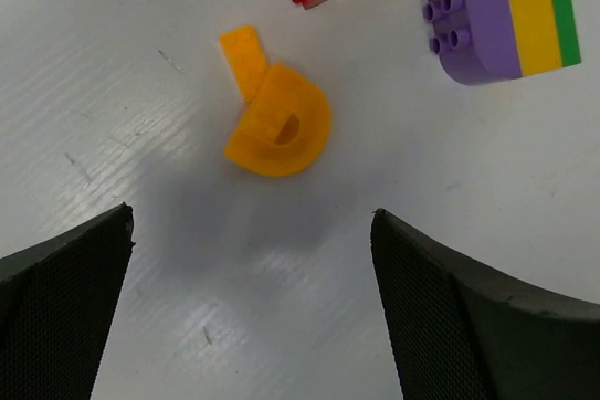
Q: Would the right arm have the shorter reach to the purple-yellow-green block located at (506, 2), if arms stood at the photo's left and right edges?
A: yes
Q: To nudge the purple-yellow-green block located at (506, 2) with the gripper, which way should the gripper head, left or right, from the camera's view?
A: right
